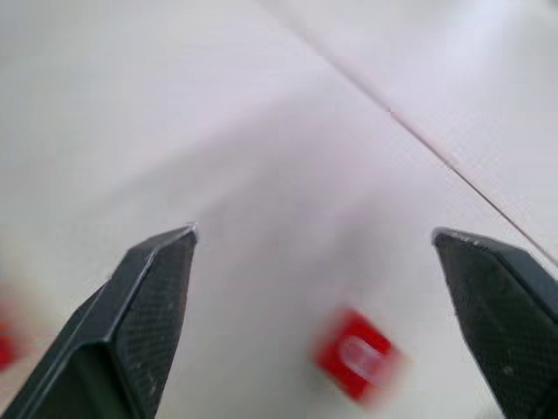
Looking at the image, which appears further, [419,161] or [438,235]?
[419,161]

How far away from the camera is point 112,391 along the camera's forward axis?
2.39 inches

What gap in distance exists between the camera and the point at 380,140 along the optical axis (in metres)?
0.192

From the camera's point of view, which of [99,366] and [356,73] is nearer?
[99,366]

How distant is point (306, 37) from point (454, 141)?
11.0 cm

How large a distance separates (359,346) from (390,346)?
12 millimetres

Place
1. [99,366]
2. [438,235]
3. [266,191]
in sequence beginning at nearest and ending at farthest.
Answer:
1. [99,366]
2. [438,235]
3. [266,191]

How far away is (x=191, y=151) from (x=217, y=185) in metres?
0.024

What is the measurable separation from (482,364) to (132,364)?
0.077 meters

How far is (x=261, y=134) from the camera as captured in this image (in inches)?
7.30

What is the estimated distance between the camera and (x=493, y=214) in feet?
0.593

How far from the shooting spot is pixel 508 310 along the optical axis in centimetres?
6.9

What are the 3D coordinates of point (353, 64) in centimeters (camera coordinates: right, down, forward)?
(4.8, -8.9, 21.0)

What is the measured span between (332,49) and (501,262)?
0.591ft

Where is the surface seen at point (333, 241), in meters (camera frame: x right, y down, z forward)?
(0.027, 0.015, 0.159)

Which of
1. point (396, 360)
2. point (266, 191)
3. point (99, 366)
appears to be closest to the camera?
point (99, 366)

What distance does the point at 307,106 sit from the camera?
7.69 inches

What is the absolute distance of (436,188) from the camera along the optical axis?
0.183 m

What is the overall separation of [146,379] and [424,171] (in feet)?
0.555

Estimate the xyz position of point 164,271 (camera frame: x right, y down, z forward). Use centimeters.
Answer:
(-2.5, 1.4, 7.7)

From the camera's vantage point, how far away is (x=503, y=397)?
0.072 metres

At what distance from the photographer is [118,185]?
167 millimetres

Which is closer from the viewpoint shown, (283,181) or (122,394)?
(122,394)
